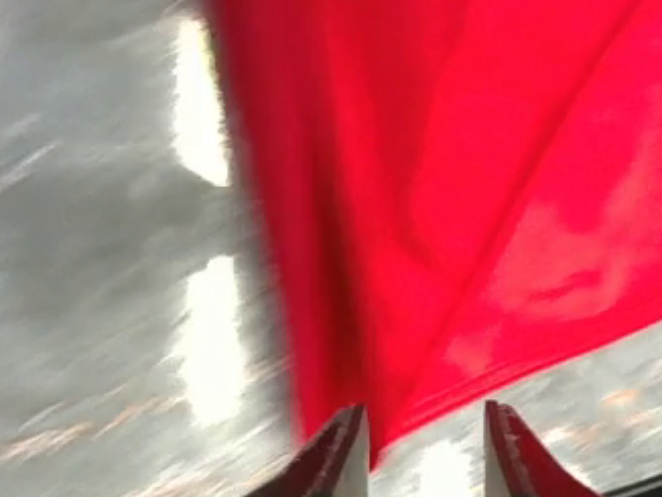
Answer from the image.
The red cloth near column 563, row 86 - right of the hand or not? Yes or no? Yes.
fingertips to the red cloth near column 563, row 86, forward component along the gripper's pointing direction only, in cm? Close to 10.1cm.
